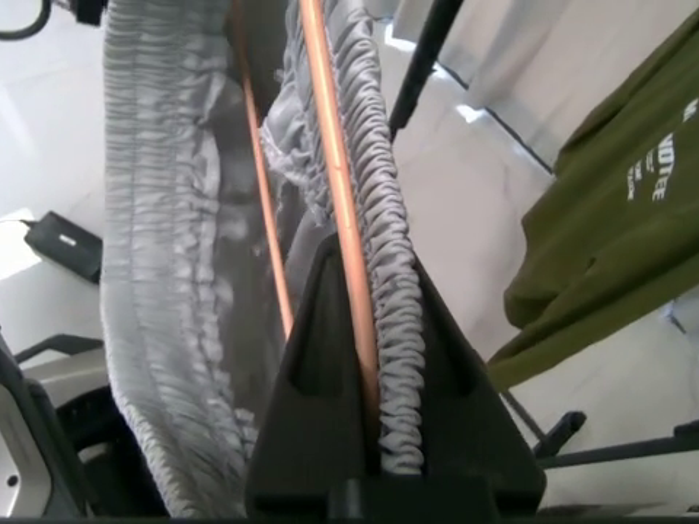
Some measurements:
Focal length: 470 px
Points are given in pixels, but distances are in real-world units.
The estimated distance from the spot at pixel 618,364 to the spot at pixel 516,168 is 0.7 meters.
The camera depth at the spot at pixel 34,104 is 1.3 meters.
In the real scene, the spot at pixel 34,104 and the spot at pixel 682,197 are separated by 1.5 meters, point to point.
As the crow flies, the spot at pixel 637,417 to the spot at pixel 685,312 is 0.4 meters.
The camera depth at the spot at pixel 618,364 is 1.4 meters.
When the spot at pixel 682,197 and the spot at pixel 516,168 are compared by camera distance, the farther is the spot at pixel 516,168.
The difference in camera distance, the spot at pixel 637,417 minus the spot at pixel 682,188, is 0.8 meters.
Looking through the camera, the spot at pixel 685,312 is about 1.5 meters away.
